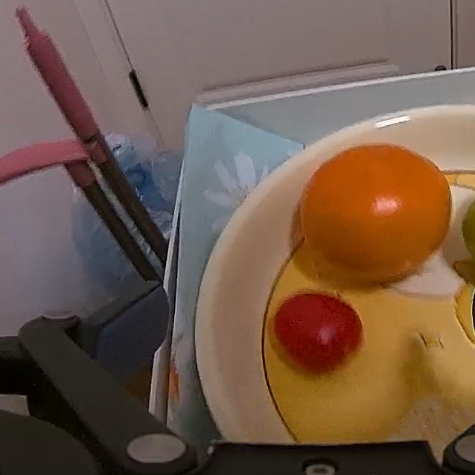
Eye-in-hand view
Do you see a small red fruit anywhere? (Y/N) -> Y
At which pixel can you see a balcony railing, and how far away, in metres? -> not in this picture
